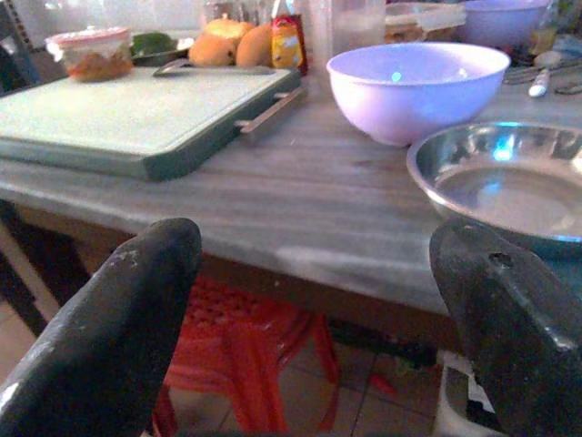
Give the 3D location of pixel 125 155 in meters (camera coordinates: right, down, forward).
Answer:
(-0.141, -0.052, 0.310)

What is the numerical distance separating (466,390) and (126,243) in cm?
87.1

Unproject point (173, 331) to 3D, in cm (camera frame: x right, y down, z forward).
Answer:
(-2.7, 2.5, 8.2)

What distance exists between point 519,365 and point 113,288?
7.1cm

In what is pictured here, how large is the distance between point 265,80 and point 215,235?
0.295 meters

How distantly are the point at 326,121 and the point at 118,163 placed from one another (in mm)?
208

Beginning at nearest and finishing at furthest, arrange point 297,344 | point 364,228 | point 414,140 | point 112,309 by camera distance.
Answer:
1. point 112,309
2. point 364,228
3. point 414,140
4. point 297,344

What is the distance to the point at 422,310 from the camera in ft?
0.650

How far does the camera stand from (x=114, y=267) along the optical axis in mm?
68

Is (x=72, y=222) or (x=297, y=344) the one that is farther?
(x=297, y=344)

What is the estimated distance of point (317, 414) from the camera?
0.797m

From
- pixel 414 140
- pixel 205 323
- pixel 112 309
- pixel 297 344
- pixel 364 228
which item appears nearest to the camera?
pixel 112 309

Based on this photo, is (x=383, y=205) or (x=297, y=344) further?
(x=297, y=344)

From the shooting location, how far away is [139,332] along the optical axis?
0.214 ft

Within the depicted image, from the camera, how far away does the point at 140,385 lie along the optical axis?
0.223 feet

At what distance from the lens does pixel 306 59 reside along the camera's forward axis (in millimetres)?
516

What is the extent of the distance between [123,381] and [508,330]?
6.8 centimetres

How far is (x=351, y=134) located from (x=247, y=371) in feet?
1.149

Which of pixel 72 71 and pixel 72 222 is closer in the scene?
pixel 72 222

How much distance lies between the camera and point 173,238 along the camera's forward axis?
8.1 centimetres

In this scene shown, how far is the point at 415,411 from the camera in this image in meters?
0.803

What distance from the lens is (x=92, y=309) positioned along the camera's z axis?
6.0 cm

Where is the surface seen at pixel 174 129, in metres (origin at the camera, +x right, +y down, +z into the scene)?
(-0.114, -0.083, 0.350)
